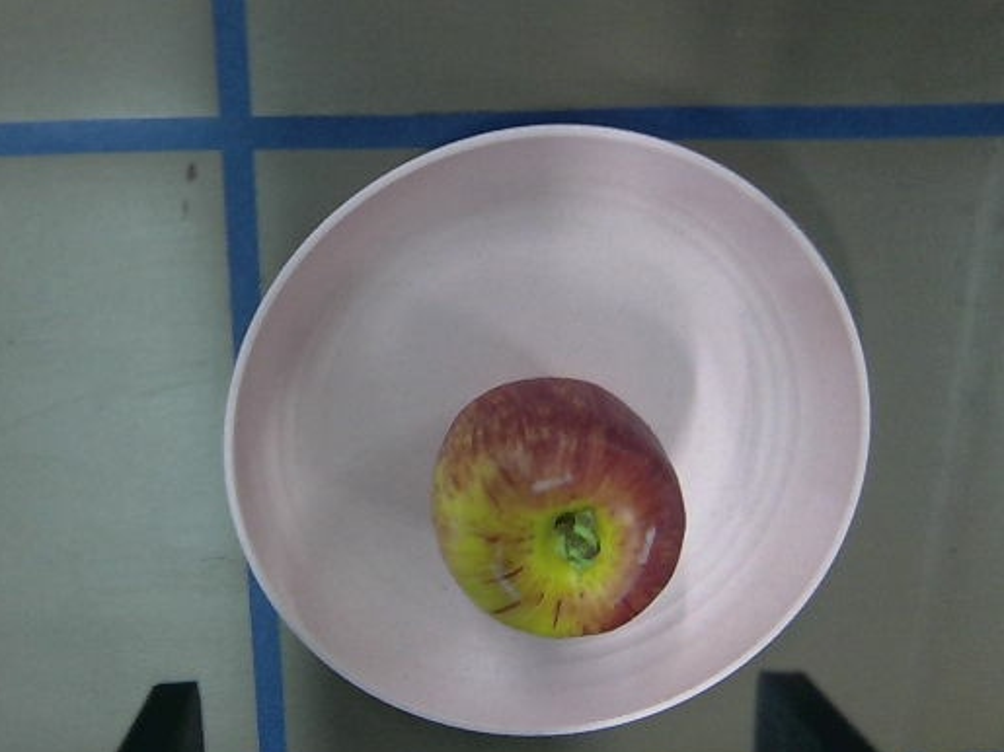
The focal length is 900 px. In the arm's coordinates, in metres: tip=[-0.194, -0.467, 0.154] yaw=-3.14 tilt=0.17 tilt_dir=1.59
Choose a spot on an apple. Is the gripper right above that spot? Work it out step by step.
Apple: pixel (558, 507)
Spot straight below the gripper: (446, 507)
Offset right in the picture ~ 0.028 m
Offset up in the picture ~ 0.003 m
Picture right, in the arm's axes = (cos(yaw), sin(yaw)) = (cos(-3.14), sin(-3.14)) = (-1.000, -0.002)
Picture up, in the arm's axes = (-sin(yaw), cos(yaw)) = (0.002, -1.000)
Move = offset right * picture right + offset up * picture up = 0.028 * (-1.000, -0.002) + 0.003 * (0.002, -1.000) = (-0.028, -0.003) m
Goal = tip + move = (-0.194, -0.467) + (-0.028, -0.003) = (-0.222, -0.470) m
Distance to move = sqrt((-0.028)**2 + (-0.003)**2) = 0.028 m
Lined up (within 0.02 m)? 0.028 >= 0.02, so no
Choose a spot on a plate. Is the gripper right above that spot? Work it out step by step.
Plate: pixel (605, 256)
Spot straight below the gripper: (446, 507)
Offset right in the picture ~ 0.052 m
Offset up in the picture ~ 0.058 m
Picture right, in the arm's axes = (cos(yaw), sin(yaw)) = (cos(-3.14), sin(-3.14)) = (-1.000, -0.002)
Picture up, in the arm's axes = (-sin(yaw), cos(yaw)) = (0.002, -1.000)
Move = offset right * picture right + offset up * picture up = 0.052 * (-1.000, -0.002) + 0.058 * (0.002, -1.000) = (-0.052, -0.058) m
Goal = tip + move = (-0.194, -0.467) + (-0.052, -0.058) = (-0.246, -0.525) m
Distance to move = sqrt((-0.052)**2 + (-0.058)**2) = 0.078 m
Lined up (within 0.02 m)? 0.078 >= 0.02, so no
